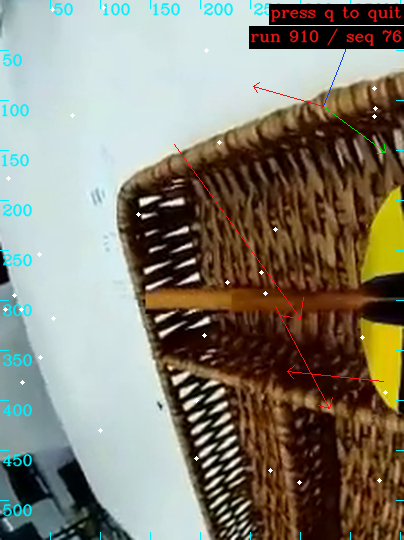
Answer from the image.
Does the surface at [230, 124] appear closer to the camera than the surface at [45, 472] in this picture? yes
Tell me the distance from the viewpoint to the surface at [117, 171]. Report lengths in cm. ~28.5 centimeters
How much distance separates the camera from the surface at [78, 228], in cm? ~37.7 centimeters
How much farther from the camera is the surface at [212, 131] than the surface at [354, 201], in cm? ~5.7 centimeters
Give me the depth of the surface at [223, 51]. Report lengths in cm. ~17.2 centimeters
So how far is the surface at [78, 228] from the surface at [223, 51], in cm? ~25.6 centimeters
